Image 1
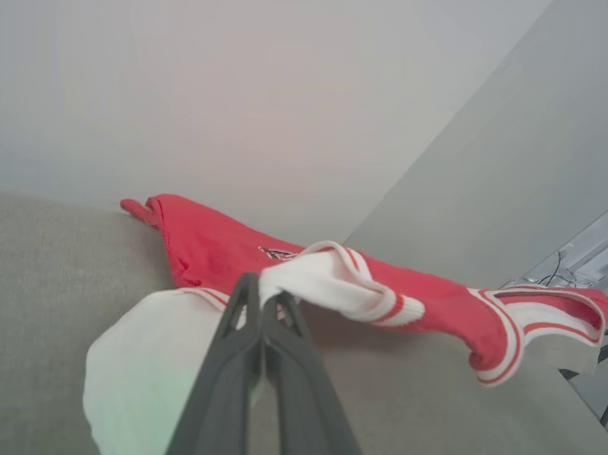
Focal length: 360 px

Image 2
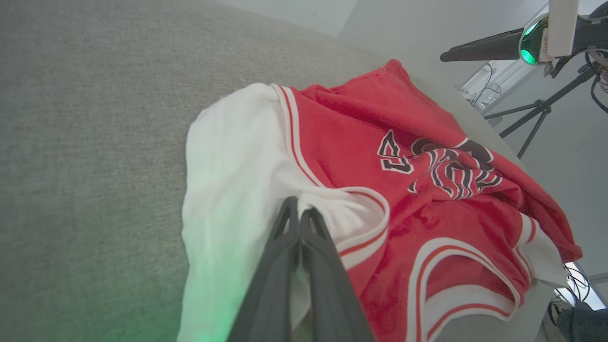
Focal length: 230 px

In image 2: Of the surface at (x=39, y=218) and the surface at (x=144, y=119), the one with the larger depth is the surface at (x=144, y=119).
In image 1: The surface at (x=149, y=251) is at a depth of 11 inches.
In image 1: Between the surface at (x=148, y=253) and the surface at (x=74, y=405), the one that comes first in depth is the surface at (x=74, y=405).
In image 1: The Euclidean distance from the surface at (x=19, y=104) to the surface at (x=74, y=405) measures 15 inches.
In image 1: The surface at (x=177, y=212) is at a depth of 13 inches.
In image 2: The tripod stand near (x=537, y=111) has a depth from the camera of 31 inches.
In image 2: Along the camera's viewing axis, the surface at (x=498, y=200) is 9 inches out.
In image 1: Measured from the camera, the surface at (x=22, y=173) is 17 inches away.
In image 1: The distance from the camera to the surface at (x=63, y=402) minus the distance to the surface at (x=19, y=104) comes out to -8 inches.
